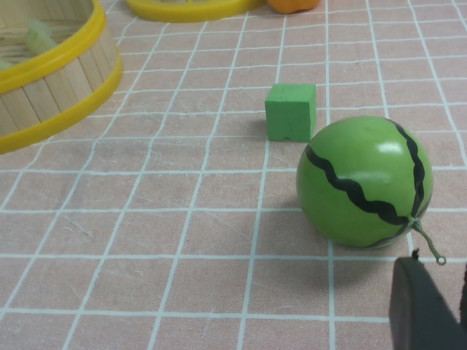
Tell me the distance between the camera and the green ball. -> 22.8 cm.
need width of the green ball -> 7.6 cm.
